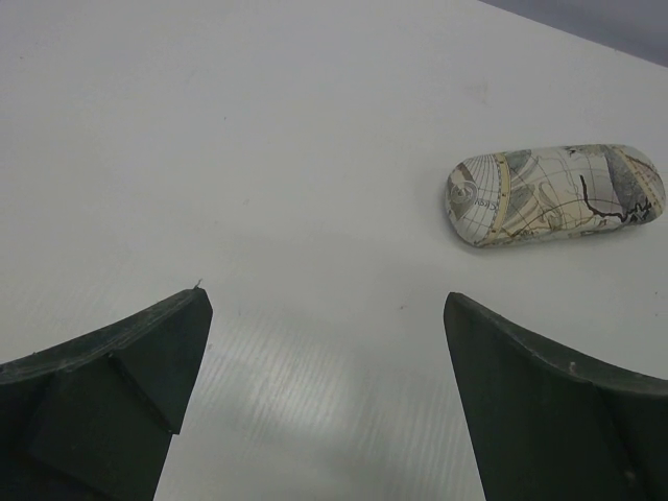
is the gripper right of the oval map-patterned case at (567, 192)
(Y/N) N.
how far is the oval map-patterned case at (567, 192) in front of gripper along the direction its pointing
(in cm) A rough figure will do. About 11 centimetres, forward only.
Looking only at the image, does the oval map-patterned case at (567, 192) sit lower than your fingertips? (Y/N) N.
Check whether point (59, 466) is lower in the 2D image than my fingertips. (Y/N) Y.
